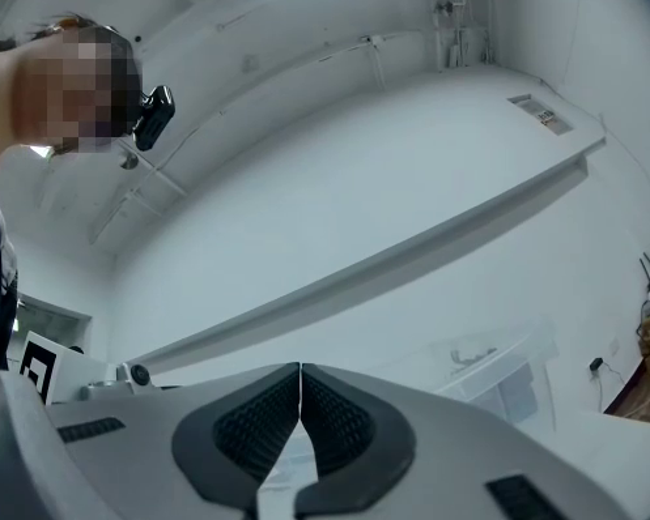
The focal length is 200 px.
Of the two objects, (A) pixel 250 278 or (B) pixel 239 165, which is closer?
(A) pixel 250 278

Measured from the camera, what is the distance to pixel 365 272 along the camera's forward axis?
107.7cm

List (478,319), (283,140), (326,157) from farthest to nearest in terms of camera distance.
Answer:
1. (283,140)
2. (326,157)
3. (478,319)

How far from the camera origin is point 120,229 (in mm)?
1727

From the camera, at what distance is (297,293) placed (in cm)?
101.5

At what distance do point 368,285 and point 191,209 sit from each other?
173.6 cm

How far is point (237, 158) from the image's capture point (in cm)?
172.9

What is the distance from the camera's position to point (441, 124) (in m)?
1.183

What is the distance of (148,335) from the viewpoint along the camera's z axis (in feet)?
3.924

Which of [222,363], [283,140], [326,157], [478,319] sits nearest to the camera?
[478,319]

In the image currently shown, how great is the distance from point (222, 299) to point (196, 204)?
1.128 m

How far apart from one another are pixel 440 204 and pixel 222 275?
4.387 ft

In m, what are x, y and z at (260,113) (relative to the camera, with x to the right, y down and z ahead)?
(-0.552, -1.352, 1.513)

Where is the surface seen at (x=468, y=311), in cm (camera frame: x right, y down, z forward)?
(69.9, 24.2, 84.3)

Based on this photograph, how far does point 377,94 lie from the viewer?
1541 mm

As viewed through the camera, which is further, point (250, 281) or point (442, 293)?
point (250, 281)

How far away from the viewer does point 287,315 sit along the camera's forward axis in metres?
1.096

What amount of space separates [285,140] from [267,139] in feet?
0.854

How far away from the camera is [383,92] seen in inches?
60.59

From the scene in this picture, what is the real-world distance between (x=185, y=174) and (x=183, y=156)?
0.211m

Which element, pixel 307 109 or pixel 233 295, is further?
pixel 307 109

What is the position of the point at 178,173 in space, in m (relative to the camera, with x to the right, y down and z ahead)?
(-1.471, -0.911, 1.615)

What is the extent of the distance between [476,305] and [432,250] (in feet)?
1.184
